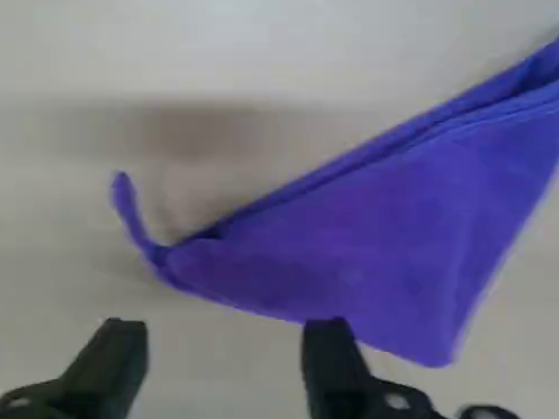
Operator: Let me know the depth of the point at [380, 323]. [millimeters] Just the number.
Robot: 263
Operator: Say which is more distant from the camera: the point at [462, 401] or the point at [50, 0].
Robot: point at [462, 401]
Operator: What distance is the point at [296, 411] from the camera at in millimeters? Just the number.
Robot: 293
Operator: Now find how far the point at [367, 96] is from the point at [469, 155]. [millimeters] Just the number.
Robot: 62
